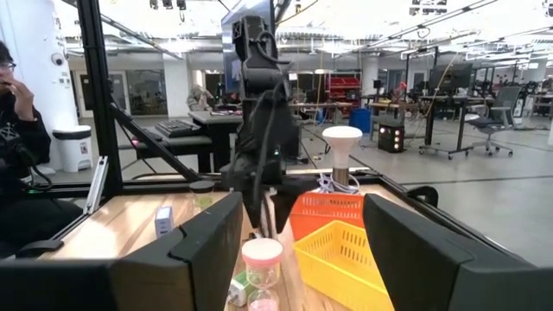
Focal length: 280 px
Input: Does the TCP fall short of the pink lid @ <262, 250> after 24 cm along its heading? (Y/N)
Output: N.
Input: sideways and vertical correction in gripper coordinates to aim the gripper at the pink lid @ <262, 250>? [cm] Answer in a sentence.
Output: It's 2.7 cm to the left and 14.1 cm down in the gripper's frame.
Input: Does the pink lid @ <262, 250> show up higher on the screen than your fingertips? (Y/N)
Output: N.
